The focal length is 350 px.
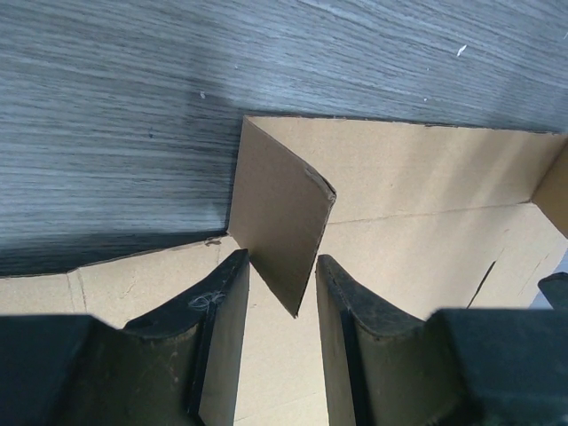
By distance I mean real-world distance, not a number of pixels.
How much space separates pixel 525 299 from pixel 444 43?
36.4 cm

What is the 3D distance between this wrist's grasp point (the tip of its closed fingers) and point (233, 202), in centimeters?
3.2

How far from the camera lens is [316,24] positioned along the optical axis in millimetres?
136

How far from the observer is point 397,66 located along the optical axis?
0.161 m

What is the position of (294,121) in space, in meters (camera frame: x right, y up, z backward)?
(0.004, 0.041, -0.154)

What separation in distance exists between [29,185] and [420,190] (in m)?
0.198

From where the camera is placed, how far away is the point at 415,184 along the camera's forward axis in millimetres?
210

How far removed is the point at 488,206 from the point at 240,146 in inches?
8.14

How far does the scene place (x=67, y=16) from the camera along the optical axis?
104mm

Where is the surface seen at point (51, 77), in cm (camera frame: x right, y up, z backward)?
(-7.5, 4.4, -11.0)

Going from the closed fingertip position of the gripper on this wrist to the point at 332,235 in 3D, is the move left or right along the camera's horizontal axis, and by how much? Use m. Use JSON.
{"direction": "right", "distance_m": 0.030}

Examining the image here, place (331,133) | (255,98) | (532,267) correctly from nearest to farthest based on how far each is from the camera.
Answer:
(255,98)
(331,133)
(532,267)

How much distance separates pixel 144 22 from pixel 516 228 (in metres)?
0.317

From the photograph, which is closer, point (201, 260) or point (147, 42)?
point (147, 42)

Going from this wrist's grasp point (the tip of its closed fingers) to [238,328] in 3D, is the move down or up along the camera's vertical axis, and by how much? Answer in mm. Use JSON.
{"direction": "down", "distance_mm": 22}

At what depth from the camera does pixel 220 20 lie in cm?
12.1

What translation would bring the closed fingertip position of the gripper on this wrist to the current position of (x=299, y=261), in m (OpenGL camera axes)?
(0.008, 0.000, 0.026)

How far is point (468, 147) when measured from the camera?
214 mm

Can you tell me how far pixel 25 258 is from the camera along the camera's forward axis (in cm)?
13.7

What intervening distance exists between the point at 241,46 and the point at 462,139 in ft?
0.483

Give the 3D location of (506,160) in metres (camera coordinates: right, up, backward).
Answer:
(0.153, 0.038, -0.238)

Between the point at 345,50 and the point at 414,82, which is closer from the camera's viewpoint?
the point at 345,50

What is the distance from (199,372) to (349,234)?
153 mm

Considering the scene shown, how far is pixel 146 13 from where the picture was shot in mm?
111

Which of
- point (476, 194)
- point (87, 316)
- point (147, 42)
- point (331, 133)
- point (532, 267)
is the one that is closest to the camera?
point (87, 316)

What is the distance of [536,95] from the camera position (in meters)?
0.215
